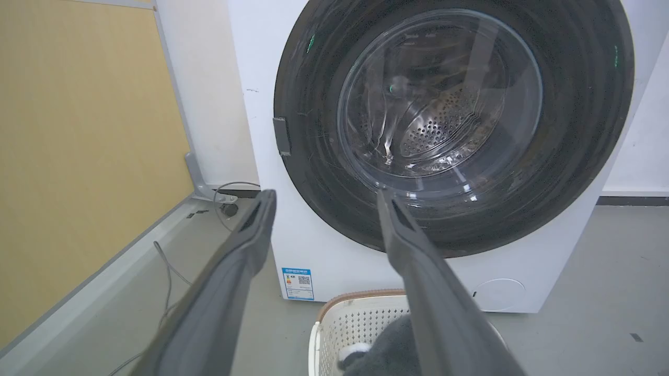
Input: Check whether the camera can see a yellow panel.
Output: yes
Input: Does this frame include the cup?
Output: no
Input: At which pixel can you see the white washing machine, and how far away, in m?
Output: (256, 62), 0.39 m
